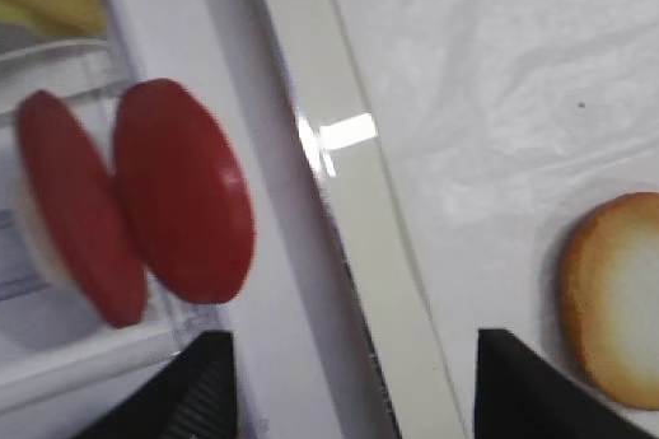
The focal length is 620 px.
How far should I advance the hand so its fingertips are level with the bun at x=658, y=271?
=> approximately 14.4 cm
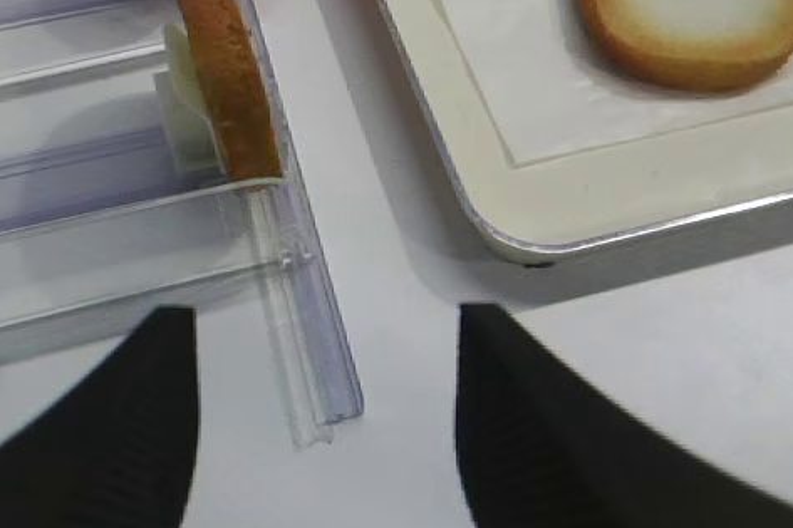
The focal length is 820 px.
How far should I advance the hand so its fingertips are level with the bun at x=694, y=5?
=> approximately 25.2 cm
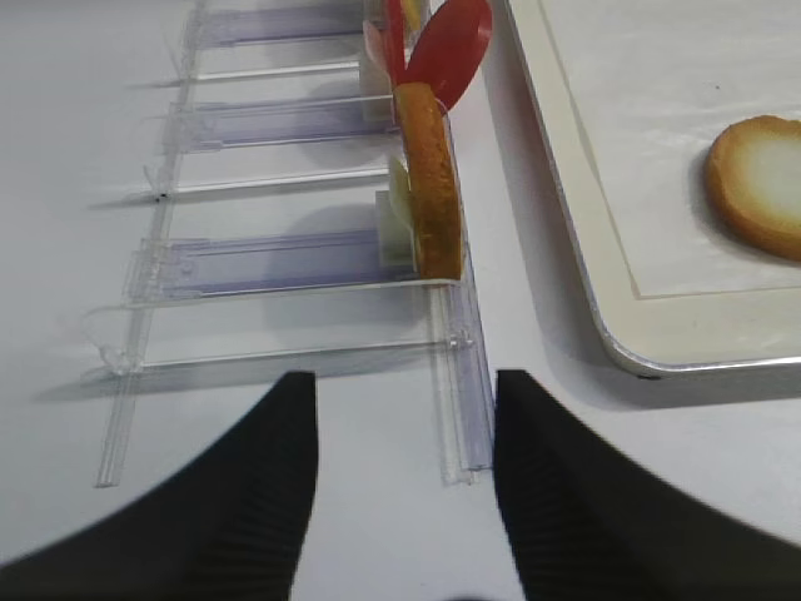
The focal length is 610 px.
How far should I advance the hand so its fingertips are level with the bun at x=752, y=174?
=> approximately 23.5 cm
